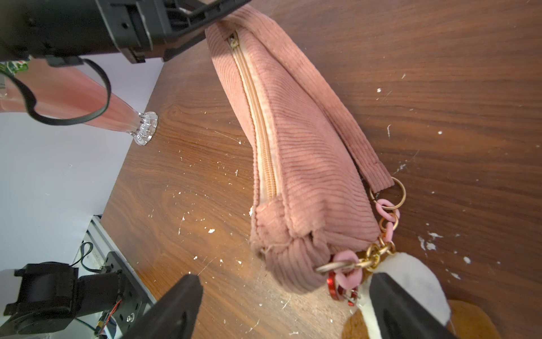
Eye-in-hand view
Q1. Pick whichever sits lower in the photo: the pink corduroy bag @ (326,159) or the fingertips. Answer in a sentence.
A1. The fingertips are lower in the photo.

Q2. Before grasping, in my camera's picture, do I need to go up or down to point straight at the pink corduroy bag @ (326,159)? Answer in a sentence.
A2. I'd say up.

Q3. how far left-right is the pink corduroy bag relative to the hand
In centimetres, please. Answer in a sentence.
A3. It's 4 cm to the right.

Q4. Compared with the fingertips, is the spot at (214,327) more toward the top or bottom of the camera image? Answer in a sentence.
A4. The spot at (214,327) is nearer the bottom of the camera image than the fingertips.

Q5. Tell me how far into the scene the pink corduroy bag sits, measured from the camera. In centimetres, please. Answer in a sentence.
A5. I'd estimate 14 cm.

